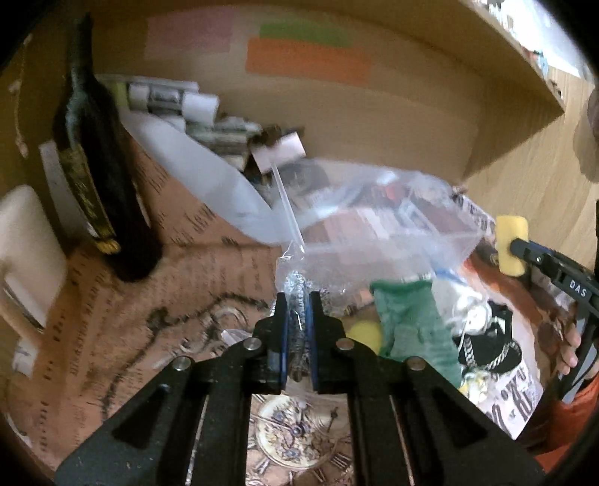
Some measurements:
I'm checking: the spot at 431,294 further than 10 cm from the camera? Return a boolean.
true

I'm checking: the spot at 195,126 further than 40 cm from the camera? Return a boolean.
false

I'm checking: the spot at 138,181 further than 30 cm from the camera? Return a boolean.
false

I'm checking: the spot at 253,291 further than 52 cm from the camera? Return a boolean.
false

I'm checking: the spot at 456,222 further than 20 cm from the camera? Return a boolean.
true

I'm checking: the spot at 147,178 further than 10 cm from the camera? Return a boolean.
true

